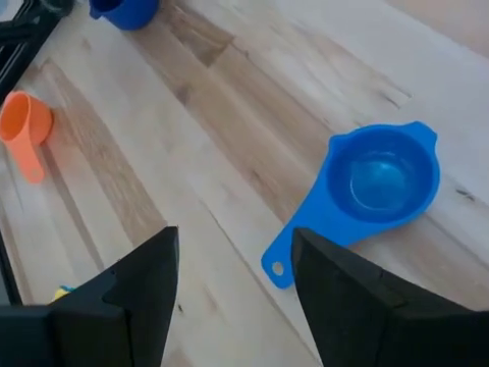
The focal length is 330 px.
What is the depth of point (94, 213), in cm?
37.9
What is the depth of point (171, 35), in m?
0.369
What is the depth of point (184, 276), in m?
0.302
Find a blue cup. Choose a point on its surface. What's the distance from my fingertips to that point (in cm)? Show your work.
Where the fingertips would meet: pixel (238, 244), depth ~ 10.9 cm
Blue cup: pixel (372, 193), depth ~ 23.2 cm
Ahead = object depth - fingertip depth = 23.2 - 10.9 = 12.3 cm
Right of the fingertips ~ 10.7 cm
Down from the fingertips ~ -1.5 cm
Total distance = sqrt(ahead**2 + right**2 + down**2) = sqrt(12.3**2 + 10.7**2 + (-1.5)**2) = 16.4 cm
